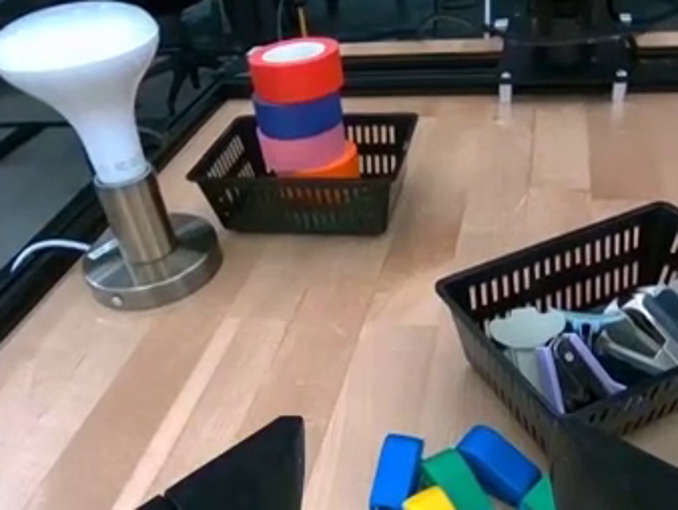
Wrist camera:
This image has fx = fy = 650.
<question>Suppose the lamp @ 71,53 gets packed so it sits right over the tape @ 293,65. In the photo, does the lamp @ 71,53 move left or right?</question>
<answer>right</answer>
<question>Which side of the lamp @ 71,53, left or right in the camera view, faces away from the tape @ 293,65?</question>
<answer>left</answer>
